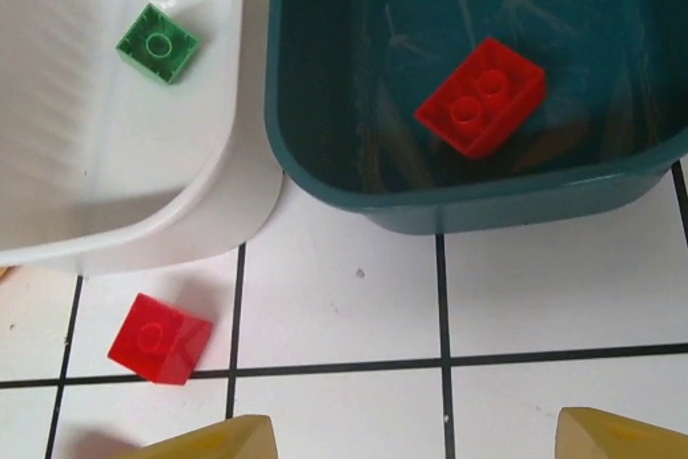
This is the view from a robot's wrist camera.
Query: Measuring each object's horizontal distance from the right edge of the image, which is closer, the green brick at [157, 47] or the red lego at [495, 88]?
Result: The red lego.
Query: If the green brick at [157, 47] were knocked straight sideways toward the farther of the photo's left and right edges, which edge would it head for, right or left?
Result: Right.
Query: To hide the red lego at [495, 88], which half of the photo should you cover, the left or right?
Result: Right.
